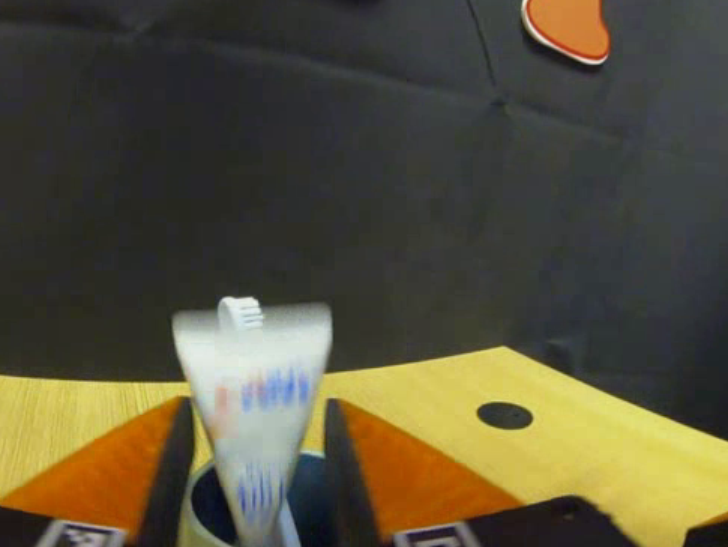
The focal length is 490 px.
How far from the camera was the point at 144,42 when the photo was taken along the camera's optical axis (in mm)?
267

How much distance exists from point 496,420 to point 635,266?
48.2 centimetres

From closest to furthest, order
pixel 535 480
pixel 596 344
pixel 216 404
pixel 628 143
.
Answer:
1. pixel 216 404
2. pixel 535 480
3. pixel 628 143
4. pixel 596 344

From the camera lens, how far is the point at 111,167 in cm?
29.7

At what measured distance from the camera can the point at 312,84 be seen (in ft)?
1.129

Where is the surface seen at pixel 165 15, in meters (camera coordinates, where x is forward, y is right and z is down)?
(0.265, -0.131, -0.200)

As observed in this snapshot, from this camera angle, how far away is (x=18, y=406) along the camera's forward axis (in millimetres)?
306

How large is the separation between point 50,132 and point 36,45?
0.236 feet

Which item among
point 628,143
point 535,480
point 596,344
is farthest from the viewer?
point 596,344

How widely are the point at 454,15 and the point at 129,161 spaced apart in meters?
0.321

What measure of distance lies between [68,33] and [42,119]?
71 millimetres

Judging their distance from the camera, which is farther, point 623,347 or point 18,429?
point 623,347

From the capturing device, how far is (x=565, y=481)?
359 mm

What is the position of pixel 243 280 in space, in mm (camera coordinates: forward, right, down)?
(393, -99, 8)

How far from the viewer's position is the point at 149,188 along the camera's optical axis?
0.318 meters

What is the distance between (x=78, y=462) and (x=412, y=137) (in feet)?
1.268

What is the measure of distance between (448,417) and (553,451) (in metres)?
0.114

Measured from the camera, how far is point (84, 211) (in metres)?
0.301

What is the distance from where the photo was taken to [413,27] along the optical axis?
0.364 m

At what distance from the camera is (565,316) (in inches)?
26.85

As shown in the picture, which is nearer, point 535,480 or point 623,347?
point 535,480

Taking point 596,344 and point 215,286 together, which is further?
point 596,344

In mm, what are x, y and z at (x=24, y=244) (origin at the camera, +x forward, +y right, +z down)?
(288, -246, -16)
